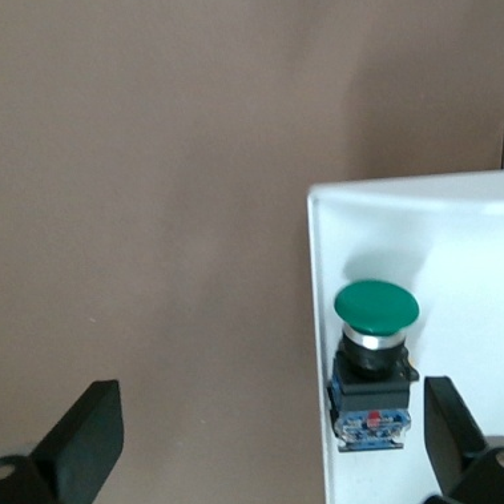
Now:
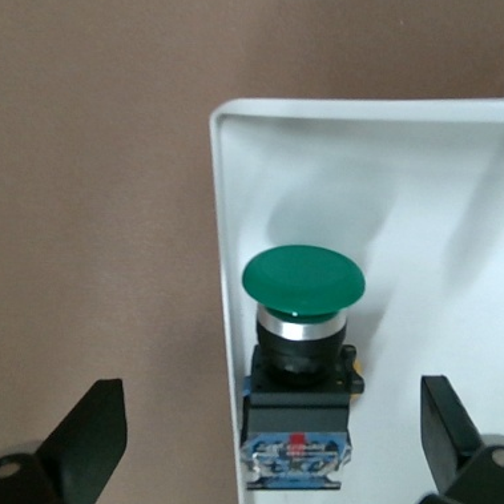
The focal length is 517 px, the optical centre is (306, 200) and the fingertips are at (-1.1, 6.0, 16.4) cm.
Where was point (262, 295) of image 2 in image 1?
[348, 318]
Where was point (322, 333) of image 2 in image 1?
[391, 343]
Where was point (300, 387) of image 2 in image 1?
[375, 379]
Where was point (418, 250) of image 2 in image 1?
[449, 278]
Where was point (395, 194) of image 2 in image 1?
[434, 243]
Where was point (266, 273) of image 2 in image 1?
[351, 302]
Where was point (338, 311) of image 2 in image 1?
[401, 328]
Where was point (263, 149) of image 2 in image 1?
[344, 216]
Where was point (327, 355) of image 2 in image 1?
[393, 357]
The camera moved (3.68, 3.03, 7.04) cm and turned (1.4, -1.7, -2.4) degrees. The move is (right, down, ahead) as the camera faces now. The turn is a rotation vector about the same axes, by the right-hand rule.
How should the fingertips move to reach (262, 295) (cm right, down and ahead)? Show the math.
Match in image 1: (348, 318)
Lens distortion: small
With the camera's turn undone = (348, 318) rotated by (-1.4, 1.7, 2.4) degrees = (358, 334)
Disparity in x = 358 - 262 = 96 px
Pixels from centre = 358 - 306 = 52 px
Depth = (focal length × move right - pixels from centre × move ahead) / disparity = (517 × 3.68 - 52 × 7.04) / 96 = (1902.56 - 366.08) / 96 = 1536.48 / 96 = 16.0 cm
Right of the camera = (x - centre x) × depth / focal length = (262 - 306) × 16.0 / 517 = -1.4 cm
Down from the camera = (y - centre y) × depth / focal length = (295 - 200) × 16.0 / 517 = 2.9 cm
From the fingertips = (right, down, depth) - fingertips = (-1.4, 2.9, 16.0) - (-1.1, 6.0, 16.4) = (-0.3, -3.1, -0.4) cm
Between the fingers? no
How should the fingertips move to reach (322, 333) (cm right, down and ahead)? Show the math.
Match in image 1: (391, 343)
Lens distortion: small
With the camera's turn undone = (391, 343) rotated by (-1.4, 1.7, 2.4) degrees = (401, 361)
Disparity in x = 401 - 322 = 79 px
Pixels from centre = 401 - 306 = 95 px
Depth = (focal length × move right - pixels from centre × move ahead) / disparity = (517 × 3.68 - 95 × 7.04) / 79 = (1902.56 - 668.8) / 79 = 1233.76 / 79 = 15.6 cm
Right of the camera = (x - centre x) × depth / focal length = (322 - 306) × 15.6 / 517 = 0.5 cm
Down from the camera = (y - centre y) × depth / focal length = (333 - 200) × 15.6 / 517 = 4.0 cm
From the fingertips = (right, down, depth) - fingertips = (0.5, 4.0, 15.6) - (-1.1, 6.0, 16.4) = (1.6, -2.0, -0.8) cm
Between the fingers? no
